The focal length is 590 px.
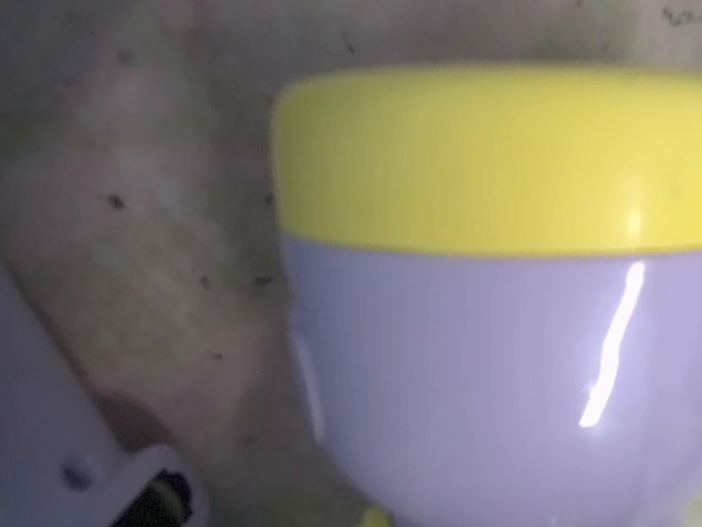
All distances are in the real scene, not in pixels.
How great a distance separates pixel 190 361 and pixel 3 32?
40 millimetres

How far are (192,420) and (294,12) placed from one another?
5.1cm

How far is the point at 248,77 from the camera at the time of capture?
80mm

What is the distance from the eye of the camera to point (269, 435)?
0.285 feet

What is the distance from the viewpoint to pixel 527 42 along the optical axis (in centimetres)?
7.4

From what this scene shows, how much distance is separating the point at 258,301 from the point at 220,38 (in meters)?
0.03

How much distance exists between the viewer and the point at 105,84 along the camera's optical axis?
8.3cm

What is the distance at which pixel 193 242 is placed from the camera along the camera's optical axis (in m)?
0.08

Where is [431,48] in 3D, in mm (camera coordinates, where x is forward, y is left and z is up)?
(76, -11, 24)

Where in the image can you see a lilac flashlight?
[533, 369]

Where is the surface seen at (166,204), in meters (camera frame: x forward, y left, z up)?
(0.084, 0.021, 0.006)

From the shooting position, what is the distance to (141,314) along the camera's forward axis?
8.7cm

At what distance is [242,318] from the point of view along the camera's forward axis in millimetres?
85

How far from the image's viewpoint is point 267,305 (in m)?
0.08
